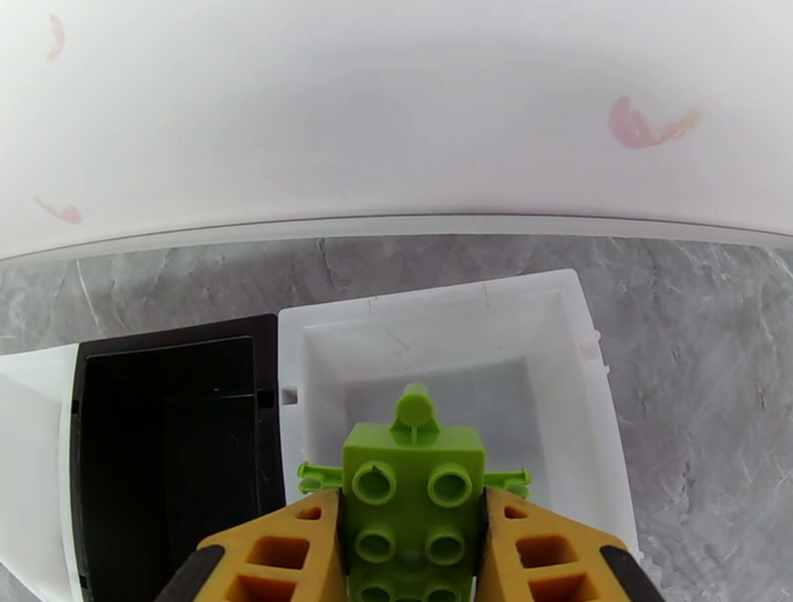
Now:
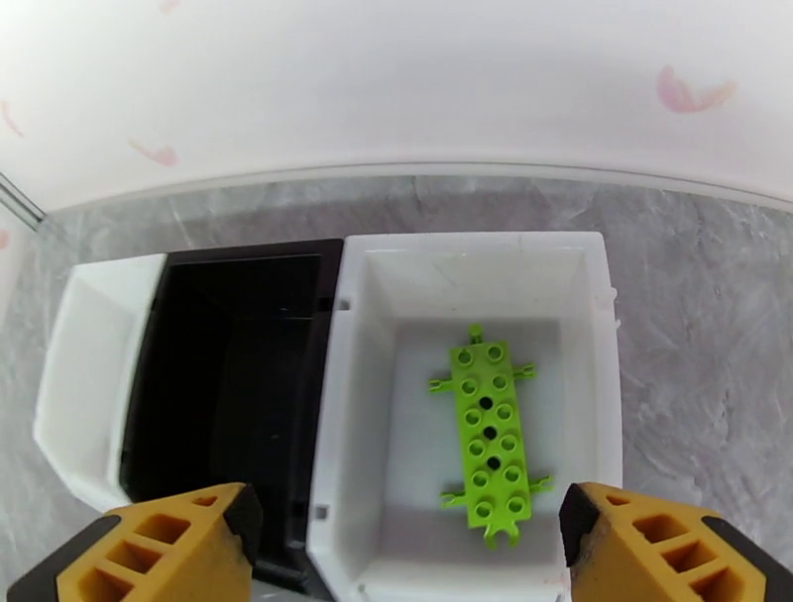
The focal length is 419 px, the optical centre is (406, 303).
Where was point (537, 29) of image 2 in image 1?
[465, 59]
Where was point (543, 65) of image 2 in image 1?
[472, 103]
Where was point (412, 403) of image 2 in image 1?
hidden
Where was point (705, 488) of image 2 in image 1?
[664, 565]
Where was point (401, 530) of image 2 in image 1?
out of view
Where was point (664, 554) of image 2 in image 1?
on the gripper
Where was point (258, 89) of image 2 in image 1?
[150, 144]
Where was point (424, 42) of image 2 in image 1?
[328, 82]
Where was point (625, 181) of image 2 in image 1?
[569, 230]
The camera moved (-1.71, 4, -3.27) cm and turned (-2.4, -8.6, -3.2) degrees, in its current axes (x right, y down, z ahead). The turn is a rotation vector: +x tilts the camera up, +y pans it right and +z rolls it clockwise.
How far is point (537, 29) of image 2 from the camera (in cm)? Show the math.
Same point in image 1: (465, 59)
Lens distortion: too large to triangulate
Estimated depth ≈ 20.1 cm
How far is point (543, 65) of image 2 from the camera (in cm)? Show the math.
Same point in image 1: (472, 103)
Lens distortion: too large to triangulate
Estimated depth ≈ 22.5 cm
